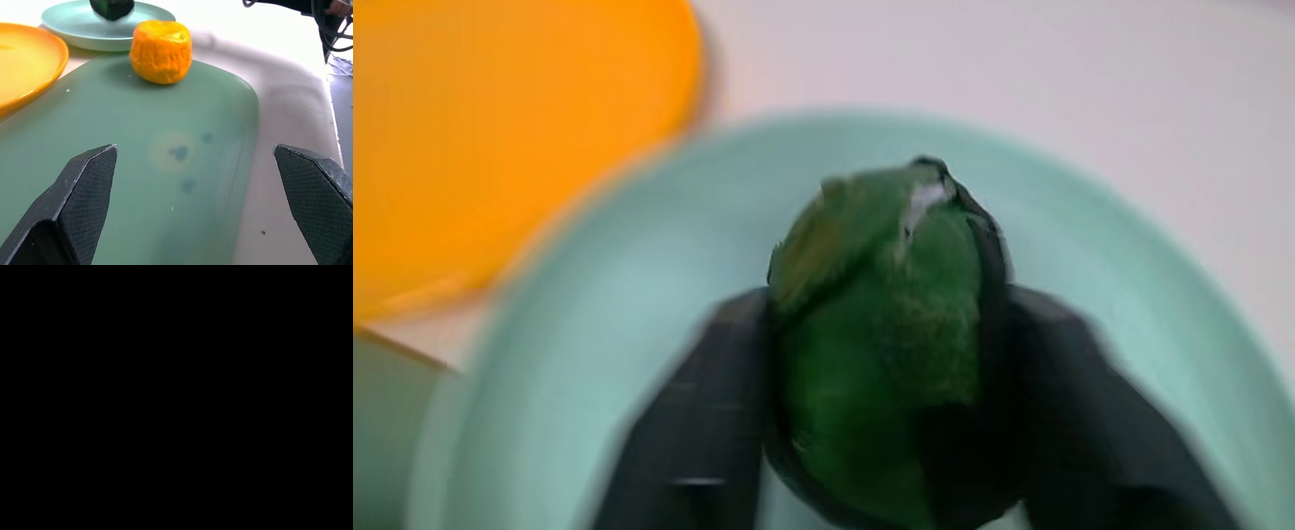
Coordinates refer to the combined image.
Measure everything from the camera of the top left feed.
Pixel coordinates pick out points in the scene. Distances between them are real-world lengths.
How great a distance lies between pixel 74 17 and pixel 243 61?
279 mm

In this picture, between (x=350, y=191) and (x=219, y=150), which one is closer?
(x=350, y=191)

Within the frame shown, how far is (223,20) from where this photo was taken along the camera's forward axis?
17.32 inches

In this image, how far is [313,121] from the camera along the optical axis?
0.23 meters

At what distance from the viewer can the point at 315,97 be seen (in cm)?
27.0

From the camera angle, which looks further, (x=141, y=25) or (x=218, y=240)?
(x=141, y=25)

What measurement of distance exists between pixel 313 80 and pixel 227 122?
169 millimetres

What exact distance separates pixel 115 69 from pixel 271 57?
9.17 inches

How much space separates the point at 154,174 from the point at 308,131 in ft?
0.53

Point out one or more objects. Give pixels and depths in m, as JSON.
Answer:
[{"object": "orange fruit", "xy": [161, 51], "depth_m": 0.227}]

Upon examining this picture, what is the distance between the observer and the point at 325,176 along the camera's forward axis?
0.227 feet

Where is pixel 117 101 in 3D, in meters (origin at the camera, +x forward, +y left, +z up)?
(0.225, 0.059, 0.031)

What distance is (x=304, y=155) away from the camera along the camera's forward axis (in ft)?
0.27

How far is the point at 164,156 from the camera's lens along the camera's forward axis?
0.596 feet

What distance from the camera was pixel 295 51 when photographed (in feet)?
1.20

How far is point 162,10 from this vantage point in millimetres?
394

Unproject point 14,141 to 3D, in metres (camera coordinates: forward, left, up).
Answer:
(0.178, 0.131, -0.007)

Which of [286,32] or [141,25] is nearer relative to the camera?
[141,25]
